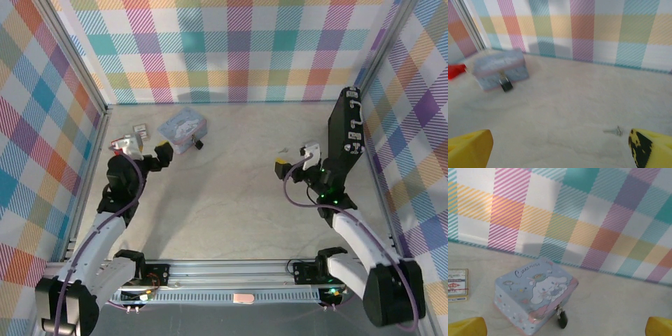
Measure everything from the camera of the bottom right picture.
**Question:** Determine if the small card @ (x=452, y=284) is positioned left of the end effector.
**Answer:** yes

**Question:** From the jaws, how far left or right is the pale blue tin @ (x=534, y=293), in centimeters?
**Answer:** Maybe 6.4 cm to the left.

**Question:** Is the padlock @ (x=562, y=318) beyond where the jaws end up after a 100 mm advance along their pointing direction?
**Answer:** yes

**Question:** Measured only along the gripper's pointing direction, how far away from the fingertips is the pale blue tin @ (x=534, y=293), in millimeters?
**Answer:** 210 mm more.

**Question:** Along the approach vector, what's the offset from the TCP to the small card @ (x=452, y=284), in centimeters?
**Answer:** I'd say 22.6 cm.

